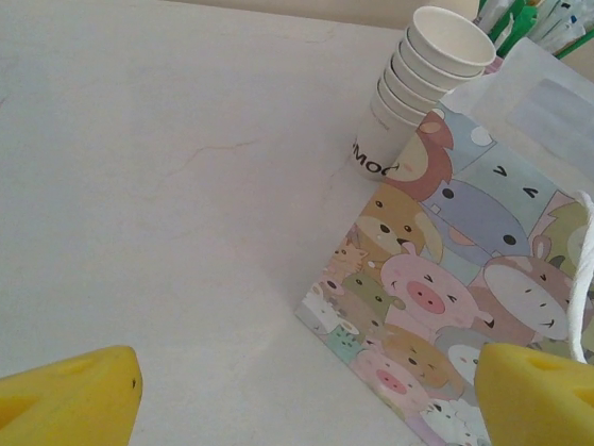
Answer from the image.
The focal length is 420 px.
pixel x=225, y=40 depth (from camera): 595 millimetres
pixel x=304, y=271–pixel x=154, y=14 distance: 434 millimetres
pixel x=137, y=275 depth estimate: 378 millimetres
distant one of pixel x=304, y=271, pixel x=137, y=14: Pixel x=137, y=14
